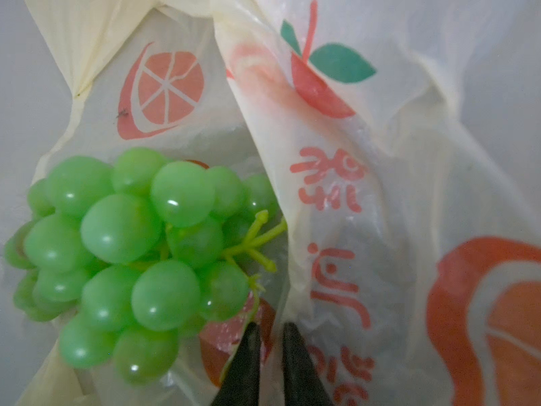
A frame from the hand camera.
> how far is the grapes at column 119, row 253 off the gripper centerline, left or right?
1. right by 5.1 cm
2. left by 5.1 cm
2
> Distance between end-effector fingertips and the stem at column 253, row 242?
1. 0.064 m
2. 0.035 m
2
